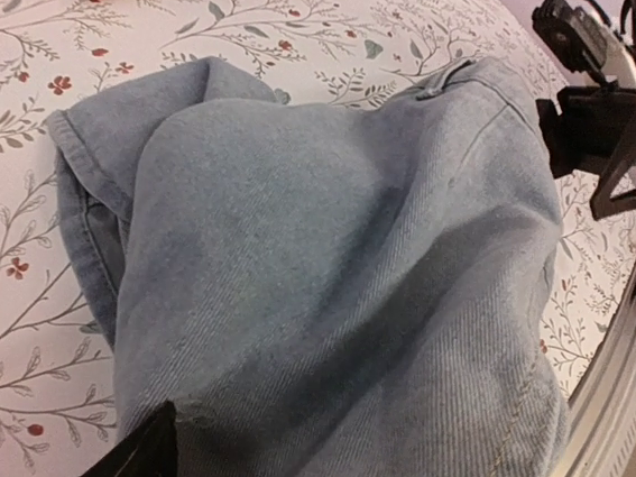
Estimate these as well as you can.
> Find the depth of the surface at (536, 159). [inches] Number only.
6.8
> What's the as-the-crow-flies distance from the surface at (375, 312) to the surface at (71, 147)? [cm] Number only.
16.6
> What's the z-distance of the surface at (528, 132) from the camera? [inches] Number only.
7.0
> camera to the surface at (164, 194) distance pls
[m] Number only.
0.126
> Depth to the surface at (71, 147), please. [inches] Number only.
6.5
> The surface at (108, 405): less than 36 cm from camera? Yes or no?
yes
